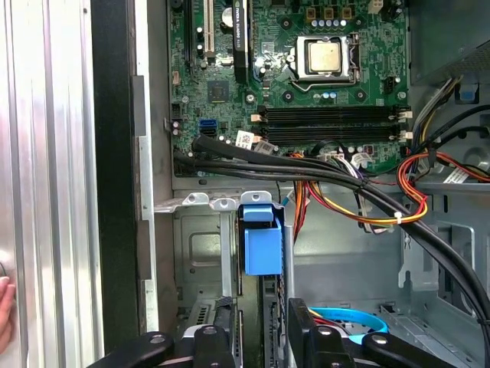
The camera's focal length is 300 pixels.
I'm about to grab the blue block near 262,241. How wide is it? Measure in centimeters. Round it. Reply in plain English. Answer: A gripper closing on the blue block near 262,241 needs an opening of about 2 cm.
